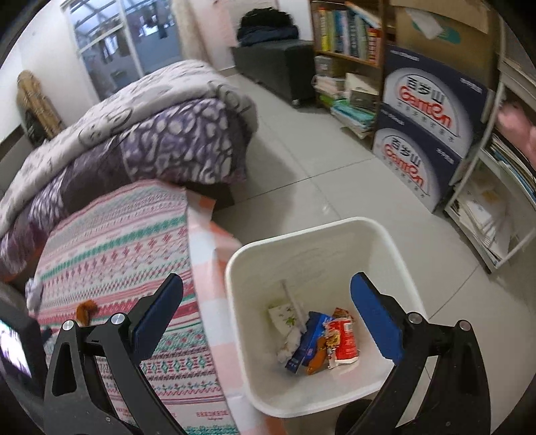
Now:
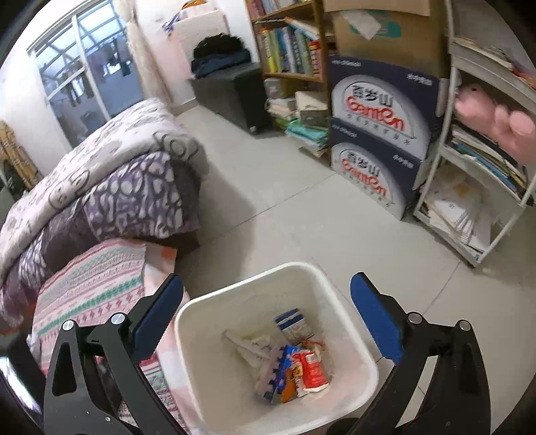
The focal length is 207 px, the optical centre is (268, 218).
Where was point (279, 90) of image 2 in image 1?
[330, 68]
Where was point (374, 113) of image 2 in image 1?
[424, 106]
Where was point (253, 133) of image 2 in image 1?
[295, 106]
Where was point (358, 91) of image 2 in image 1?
[413, 83]
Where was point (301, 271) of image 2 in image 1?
[364, 228]
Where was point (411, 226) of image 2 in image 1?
[441, 220]
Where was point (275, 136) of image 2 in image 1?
[317, 112]
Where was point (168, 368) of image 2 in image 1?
[210, 321]
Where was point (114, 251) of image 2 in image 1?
[151, 190]
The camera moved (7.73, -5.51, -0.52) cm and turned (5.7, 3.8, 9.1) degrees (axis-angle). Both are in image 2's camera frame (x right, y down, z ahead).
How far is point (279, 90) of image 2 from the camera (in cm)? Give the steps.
Match in image 1: (330, 68)
Lens distortion: too large to triangulate
Estimated depth ≈ 86.4 cm
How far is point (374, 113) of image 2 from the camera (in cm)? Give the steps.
Match in image 1: (424, 106)
Lens distortion: too large to triangulate
Estimated depth ≈ 48.3 cm
